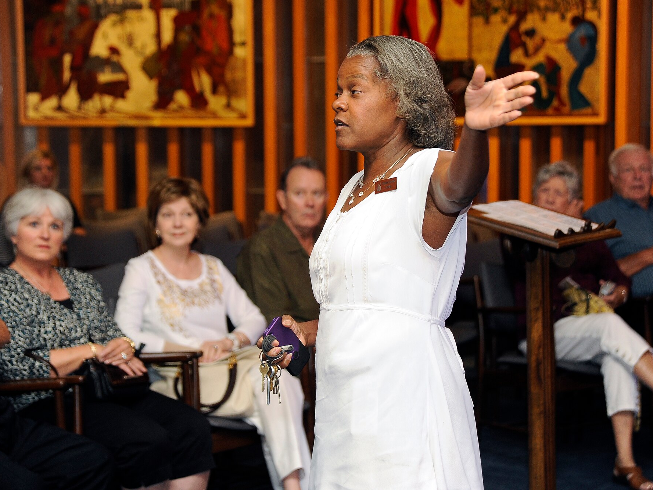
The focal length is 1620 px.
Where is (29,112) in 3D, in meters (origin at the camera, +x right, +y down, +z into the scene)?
(-2.44, -1.09, 13.37)

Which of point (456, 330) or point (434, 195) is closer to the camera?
point (434, 195)

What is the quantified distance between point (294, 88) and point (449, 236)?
10473 mm

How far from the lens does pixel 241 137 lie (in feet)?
44.3

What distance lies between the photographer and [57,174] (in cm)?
1152

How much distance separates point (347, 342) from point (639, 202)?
596cm

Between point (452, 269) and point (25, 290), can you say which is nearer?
point (452, 269)

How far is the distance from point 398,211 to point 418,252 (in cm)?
8

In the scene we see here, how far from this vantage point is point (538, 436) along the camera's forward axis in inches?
207

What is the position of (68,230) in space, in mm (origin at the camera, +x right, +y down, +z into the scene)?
(-985, -55, 6219)

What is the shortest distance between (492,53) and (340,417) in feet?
30.9

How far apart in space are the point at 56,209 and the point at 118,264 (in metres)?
1.15

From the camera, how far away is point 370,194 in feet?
10.1

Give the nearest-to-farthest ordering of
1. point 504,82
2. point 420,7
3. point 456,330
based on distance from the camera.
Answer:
point 504,82 < point 456,330 < point 420,7

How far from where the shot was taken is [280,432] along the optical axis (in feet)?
19.7

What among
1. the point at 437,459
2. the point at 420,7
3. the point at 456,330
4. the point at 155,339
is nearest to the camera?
the point at 437,459

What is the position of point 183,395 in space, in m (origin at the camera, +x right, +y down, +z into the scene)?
(-0.53, 0.55, 6.00)

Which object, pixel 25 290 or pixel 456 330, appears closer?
pixel 25 290

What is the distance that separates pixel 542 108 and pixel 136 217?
3079mm

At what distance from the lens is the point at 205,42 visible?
13239mm

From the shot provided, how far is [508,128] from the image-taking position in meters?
12.6

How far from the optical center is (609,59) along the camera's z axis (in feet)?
38.0

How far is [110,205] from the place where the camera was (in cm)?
1362
